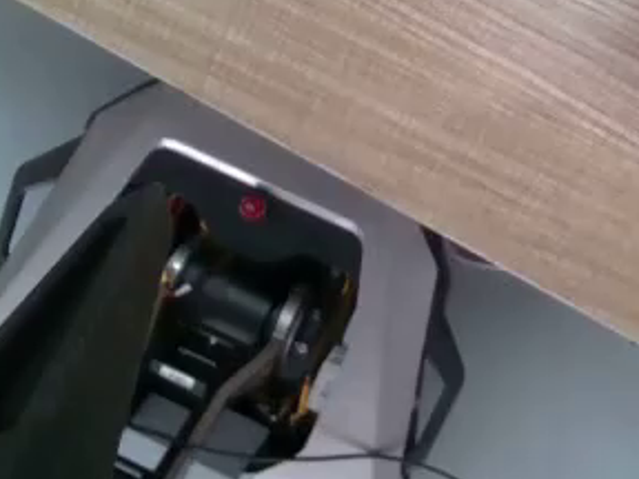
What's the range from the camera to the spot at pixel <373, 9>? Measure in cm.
26.7 cm
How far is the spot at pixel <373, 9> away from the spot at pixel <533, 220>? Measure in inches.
3.9 in
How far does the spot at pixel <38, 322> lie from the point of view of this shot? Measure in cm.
9.3 cm
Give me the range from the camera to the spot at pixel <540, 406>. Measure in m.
1.055 m
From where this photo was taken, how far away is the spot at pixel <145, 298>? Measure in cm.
11.4 cm
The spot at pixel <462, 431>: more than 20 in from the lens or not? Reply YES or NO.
YES
